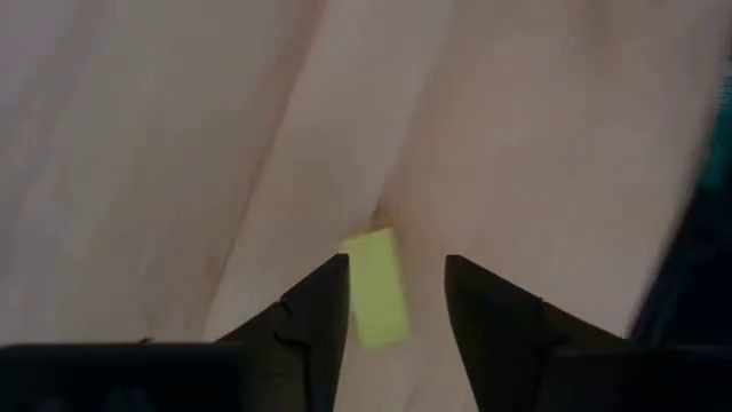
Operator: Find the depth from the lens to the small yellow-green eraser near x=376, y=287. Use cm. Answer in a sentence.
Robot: Looking through the camera, the small yellow-green eraser near x=376, y=287 is about 15.4 centimeters away.
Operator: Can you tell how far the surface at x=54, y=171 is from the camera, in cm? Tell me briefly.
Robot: The depth of the surface at x=54, y=171 is 12.5 centimeters.
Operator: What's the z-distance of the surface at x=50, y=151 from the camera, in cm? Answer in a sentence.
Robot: The camera is separated from the surface at x=50, y=151 by 12.4 centimeters.
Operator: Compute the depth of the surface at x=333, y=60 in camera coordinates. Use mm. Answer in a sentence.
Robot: The camera sees the surface at x=333, y=60 at a depth of 143 millimeters.
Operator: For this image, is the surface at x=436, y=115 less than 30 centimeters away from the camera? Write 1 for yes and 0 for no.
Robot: 1
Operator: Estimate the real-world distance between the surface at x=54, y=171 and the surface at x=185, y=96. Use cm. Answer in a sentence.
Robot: The straight-line distance between the surface at x=54, y=171 and the surface at x=185, y=96 is 5.0 centimeters.
